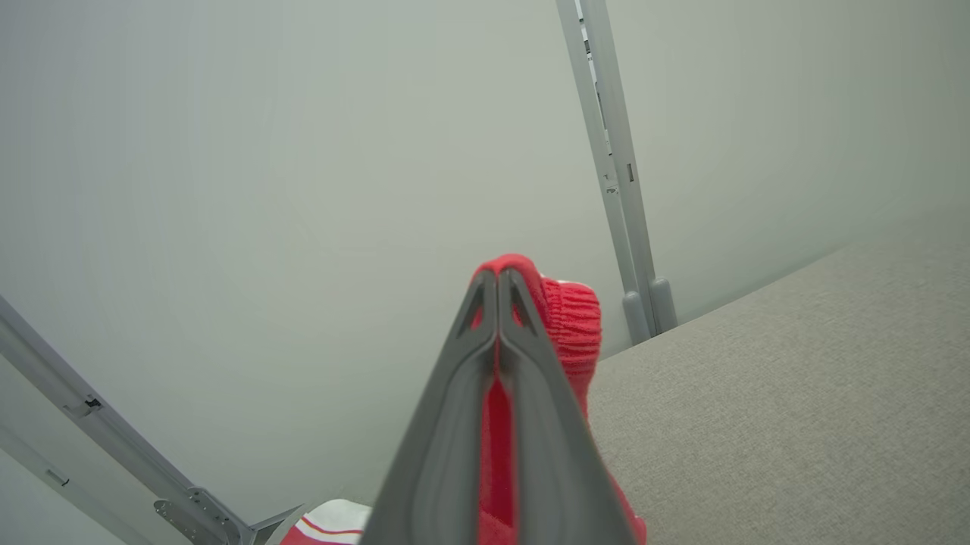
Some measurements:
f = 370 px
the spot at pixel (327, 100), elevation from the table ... 429 mm
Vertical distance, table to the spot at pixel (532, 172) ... 212 mm
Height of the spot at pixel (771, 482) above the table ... 0 mm
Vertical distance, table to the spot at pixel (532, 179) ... 200 mm
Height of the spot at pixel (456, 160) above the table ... 278 mm
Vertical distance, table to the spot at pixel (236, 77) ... 498 mm
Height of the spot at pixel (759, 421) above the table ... 0 mm
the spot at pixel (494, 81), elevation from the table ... 370 mm
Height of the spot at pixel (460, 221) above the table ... 180 mm
